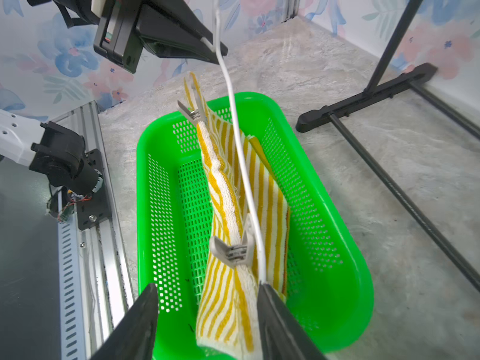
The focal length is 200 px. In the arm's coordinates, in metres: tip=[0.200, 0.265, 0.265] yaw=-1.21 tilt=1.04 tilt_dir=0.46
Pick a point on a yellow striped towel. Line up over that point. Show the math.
Yellow striped towel: at (221, 338)
Spot straight below the gripper: (239, 310)
Gap right in the picture ≈ -0.015 m
Gap up in the picture ≈ -0.025 m
Picture right, in the arm's axes = (cos(yaw), sin(yaw)) = (cos(-1.21), sin(-1.21)) = (0.353, -0.936)
Picture up, in the arm's axes = (-sin(yaw), cos(yaw)) = (0.936, 0.353)
Move = gap right · picture right + gap up · picture up = -0.015 · (0.353, -0.936) + (-0.025) · (0.936, 0.353) = (-0.029, 0.005) m
Goal = tip + move = (0.200, 0.265) + (-0.029, 0.005) = (0.171, 0.270) m
Distance to move = √((-0.029)² + 0.005²) = 0.029 m
Lined up already (within 0.02 m)? 0.029 ≥ 0.02, so no
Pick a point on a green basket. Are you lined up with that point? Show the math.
Green basket: at (331, 296)
Spot straight below the gripper: (239, 310)
Gap right in the picture ≈ 0.117 m
Gap up in the picture ≈ 0.013 m
Picture right, in the arm's axes = (cos(yaw), sin(yaw)) = (cos(-1.21), sin(-1.21)) = (0.353, -0.936)
Picture up, in the arm's axes = (-sin(yaw), cos(yaw)) = (0.936, 0.353)
Move = gap right · picture right + gap up · picture up = 0.117 · (0.353, -0.936) + 0.013 · (0.936, 0.353) = (0.053, -0.105) m
Goal = tip + move = (0.200, 0.265) + (0.053, -0.105) = (0.253, 0.160) m
Distance to move = √(0.053² + (-0.105)²) = 0.118 m
Lined up (within 0.02 m)? 0.118 ≥ 0.02, so no
